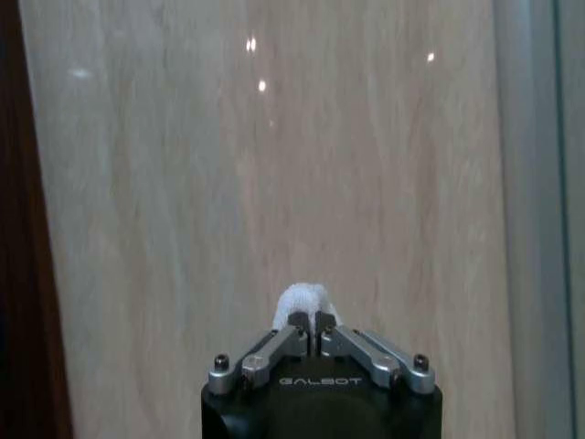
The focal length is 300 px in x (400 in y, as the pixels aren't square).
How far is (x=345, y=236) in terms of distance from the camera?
31.2 cm

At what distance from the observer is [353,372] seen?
0.464 ft

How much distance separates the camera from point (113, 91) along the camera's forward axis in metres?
0.312

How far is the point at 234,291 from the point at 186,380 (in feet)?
0.306

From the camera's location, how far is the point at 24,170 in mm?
306

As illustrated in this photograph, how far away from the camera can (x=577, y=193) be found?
254mm

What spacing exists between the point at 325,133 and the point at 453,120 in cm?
13.3

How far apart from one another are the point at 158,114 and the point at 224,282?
15.1 centimetres

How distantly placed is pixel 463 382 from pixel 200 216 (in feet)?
1.029

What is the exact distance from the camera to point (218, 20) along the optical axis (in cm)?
30.6

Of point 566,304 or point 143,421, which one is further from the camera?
point 143,421

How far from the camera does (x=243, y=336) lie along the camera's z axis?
319mm

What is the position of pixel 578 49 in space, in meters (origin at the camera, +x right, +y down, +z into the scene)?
(0.240, -0.111, 0.245)

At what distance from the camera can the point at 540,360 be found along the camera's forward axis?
10.83 inches

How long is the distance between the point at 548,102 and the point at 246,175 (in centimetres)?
28.8

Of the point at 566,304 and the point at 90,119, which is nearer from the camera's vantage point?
the point at 566,304

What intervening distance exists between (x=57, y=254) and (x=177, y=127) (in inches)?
6.78

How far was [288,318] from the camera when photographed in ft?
0.655

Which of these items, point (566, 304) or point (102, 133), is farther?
point (102, 133)

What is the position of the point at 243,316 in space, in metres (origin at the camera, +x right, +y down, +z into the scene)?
(-0.054, 0.074, 0.318)

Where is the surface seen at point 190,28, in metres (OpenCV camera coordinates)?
(-0.109, -0.155, 0.307)
